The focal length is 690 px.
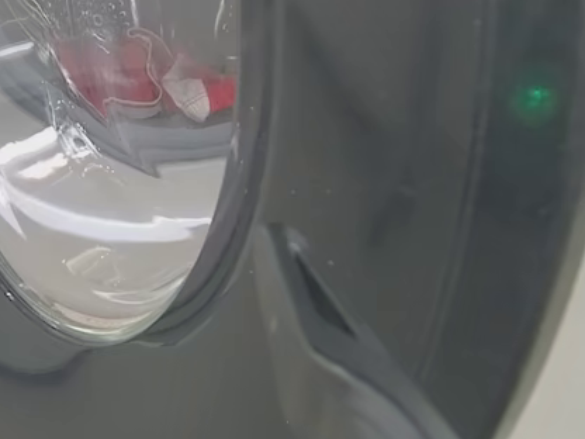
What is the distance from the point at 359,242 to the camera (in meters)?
0.128

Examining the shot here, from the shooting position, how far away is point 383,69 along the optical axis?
116mm

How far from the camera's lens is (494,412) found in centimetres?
12.9

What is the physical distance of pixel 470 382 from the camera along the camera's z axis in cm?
12.6

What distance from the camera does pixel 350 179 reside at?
0.411ft

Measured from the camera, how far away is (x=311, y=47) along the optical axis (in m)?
0.122

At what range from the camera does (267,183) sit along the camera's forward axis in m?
0.139

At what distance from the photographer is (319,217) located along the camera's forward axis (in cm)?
13.2
